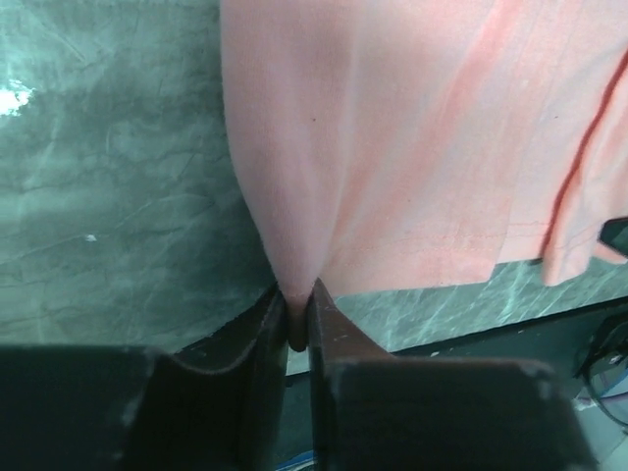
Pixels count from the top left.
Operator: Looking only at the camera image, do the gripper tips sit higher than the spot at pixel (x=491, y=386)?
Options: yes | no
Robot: yes
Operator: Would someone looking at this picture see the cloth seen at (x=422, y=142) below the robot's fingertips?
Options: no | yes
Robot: no
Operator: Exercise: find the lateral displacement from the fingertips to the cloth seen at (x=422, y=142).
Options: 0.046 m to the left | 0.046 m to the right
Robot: 0.046 m to the right
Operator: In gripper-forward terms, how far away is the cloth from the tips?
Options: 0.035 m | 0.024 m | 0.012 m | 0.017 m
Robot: 0.035 m
